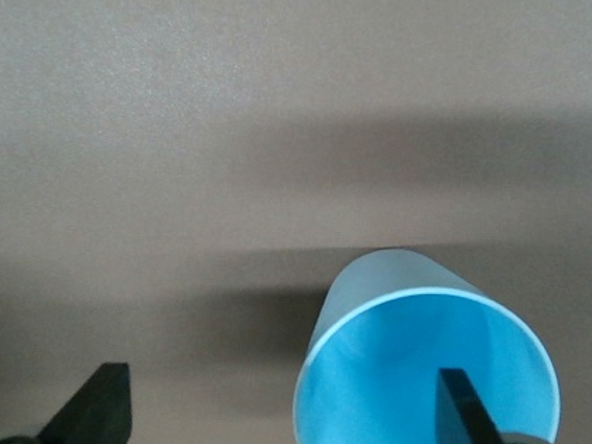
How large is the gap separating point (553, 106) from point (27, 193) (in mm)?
224

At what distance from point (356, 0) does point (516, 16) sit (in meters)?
0.065

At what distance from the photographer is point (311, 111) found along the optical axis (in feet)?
0.736

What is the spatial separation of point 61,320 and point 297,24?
16.4cm

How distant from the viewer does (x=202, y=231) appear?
0.237 meters

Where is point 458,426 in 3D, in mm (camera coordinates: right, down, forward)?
(38, 47, 128)

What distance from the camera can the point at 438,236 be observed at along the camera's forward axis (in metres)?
0.233

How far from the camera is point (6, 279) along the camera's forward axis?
0.245m

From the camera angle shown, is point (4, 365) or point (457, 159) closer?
point (457, 159)

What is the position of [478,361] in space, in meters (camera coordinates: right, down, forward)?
(0.069, 0.052, 0.207)

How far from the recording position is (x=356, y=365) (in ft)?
0.775

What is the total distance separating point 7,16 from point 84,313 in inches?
5.06

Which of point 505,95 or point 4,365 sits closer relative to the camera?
point 505,95

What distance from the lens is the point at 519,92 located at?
21.9cm

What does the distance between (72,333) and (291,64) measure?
152 millimetres

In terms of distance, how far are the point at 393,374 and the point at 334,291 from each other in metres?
0.052

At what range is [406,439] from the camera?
19.9 centimetres

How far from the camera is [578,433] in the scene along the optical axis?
0.815 ft

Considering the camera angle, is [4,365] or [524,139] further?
[4,365]

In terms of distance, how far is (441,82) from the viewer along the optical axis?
219mm

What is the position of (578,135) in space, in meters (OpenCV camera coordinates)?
(0.118, -0.036, 0.221)
